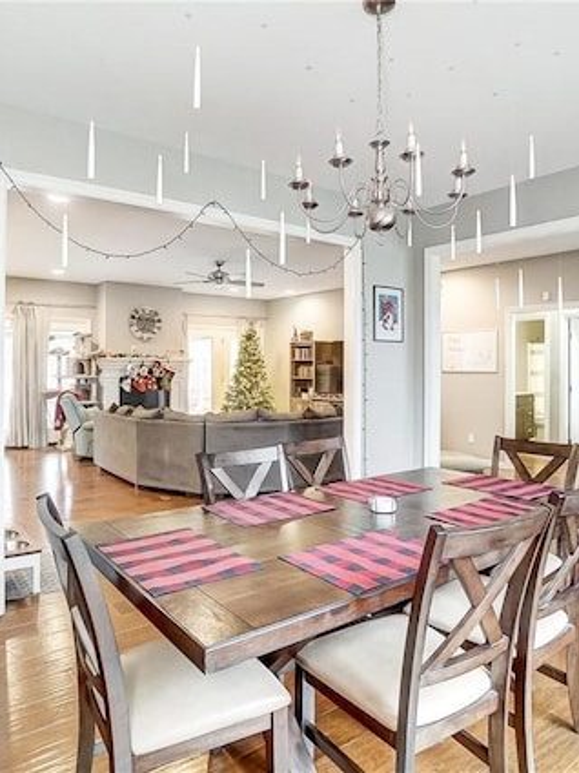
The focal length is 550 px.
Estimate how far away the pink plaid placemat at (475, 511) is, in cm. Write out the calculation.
Opposite edges: (434, 521), (530, 502)
Actual size ≈ 36.1 cm
Size in pixels = √((530 - 434)² + (521 - 502)²) = 98 px
Distance = focal length × actual size / size in pixels = 550 × 36.1 / 98 = 202.6 cm
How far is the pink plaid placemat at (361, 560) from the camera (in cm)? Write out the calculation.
Opposite edges: (302, 570), (420, 540)
Actual size ≈ 33.9 cm
Size in pixels = √((420 - 302)² + (570 - 540)²) = 122 px
Distance = focal length × actual size / size in pixels = 550 × 33.9 / 122 = 152.8 cm
